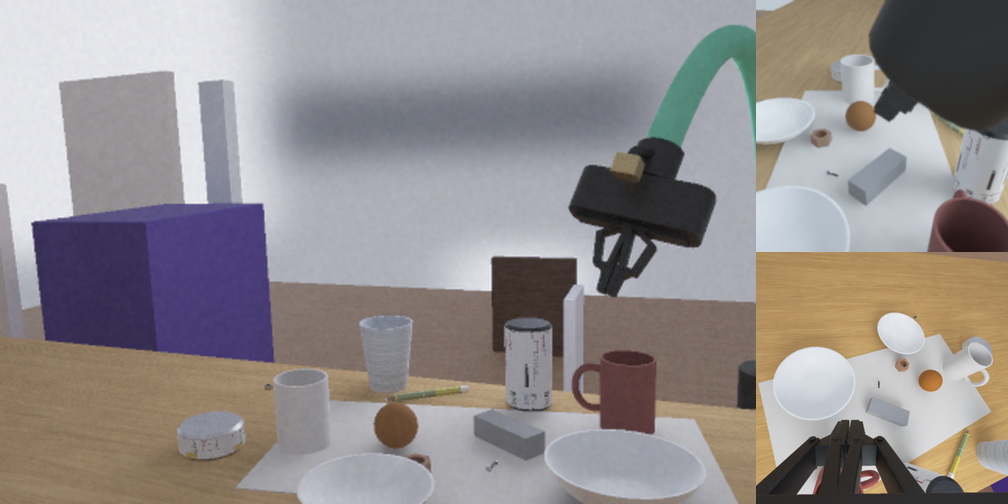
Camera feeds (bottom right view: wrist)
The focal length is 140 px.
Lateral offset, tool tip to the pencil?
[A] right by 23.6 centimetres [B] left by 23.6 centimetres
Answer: [A] right by 23.6 centimetres
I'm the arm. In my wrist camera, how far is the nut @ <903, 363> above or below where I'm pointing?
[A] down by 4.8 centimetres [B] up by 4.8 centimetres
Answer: [B] up by 4.8 centimetres
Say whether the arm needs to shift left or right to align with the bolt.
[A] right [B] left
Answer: [A] right
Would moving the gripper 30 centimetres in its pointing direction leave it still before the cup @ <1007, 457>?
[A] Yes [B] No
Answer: [B] No
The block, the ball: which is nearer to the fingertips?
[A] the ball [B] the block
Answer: [B] the block
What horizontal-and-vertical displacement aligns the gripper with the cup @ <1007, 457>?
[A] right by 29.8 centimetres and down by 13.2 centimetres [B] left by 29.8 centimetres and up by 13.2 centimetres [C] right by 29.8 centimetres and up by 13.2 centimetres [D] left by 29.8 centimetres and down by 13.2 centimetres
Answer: [A] right by 29.8 centimetres and down by 13.2 centimetres
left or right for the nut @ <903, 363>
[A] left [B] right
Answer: [B] right
